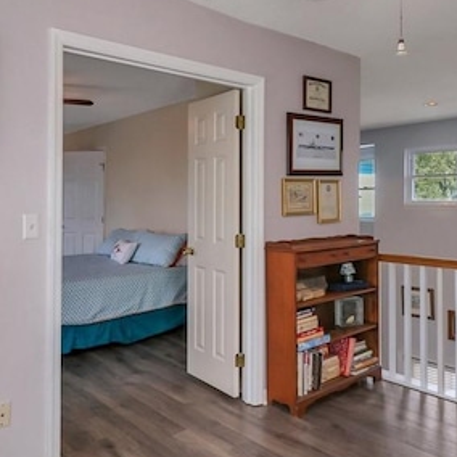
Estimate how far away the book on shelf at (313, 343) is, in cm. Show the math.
Endpoints: (297, 346), (330, 339)
Actual span ≈ 21.4 cm
Apparent span = √((330 − 297)² + (346 − 339)²) = 34 px
Focal length ≈ 460 px
Depth = focal length × actual span / apparent span = 460 × 21.4 / 34 = 289.5 cm
